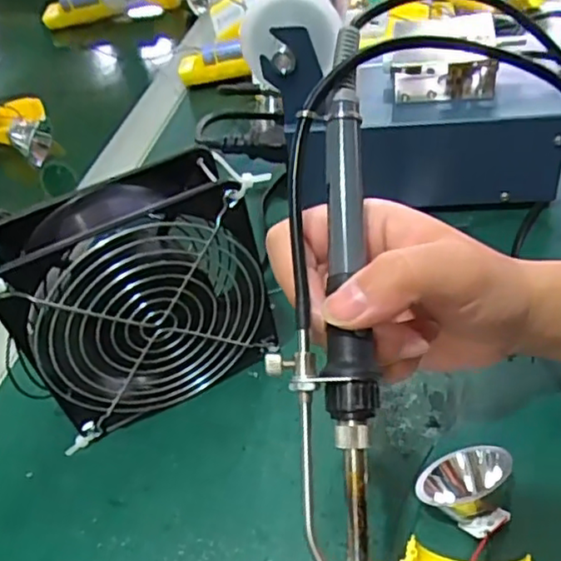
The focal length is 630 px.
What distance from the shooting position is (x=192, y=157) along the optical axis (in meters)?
0.324

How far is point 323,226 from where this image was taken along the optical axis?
0.241m

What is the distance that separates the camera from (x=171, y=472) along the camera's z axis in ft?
1.073

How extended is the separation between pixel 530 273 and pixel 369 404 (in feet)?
0.317

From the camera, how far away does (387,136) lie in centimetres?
41.1

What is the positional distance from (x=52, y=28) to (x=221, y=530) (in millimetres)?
682

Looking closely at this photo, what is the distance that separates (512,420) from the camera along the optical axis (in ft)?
1.041

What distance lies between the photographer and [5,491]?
1.101 feet

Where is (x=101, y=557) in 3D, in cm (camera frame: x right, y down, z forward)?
(-8.6, 13.3, 30.0)

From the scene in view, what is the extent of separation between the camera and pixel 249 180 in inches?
11.96

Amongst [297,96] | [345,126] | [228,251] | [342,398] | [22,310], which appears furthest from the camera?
[297,96]

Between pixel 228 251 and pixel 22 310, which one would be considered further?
pixel 228 251

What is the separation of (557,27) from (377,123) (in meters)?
0.310

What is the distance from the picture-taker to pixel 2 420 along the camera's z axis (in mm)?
363

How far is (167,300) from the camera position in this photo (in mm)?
317

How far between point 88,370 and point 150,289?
0.172 ft

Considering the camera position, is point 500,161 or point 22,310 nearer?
point 22,310

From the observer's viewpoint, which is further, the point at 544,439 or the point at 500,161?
the point at 500,161

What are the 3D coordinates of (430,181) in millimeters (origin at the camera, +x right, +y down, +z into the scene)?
(102, -66, 431)

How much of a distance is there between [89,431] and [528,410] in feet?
0.773

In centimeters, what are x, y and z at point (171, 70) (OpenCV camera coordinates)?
(-9.9, -19.1, 61.0)

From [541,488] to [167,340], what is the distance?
19.9 cm

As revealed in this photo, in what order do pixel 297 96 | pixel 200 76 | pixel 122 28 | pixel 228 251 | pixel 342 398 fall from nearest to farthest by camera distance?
pixel 342 398
pixel 228 251
pixel 297 96
pixel 200 76
pixel 122 28
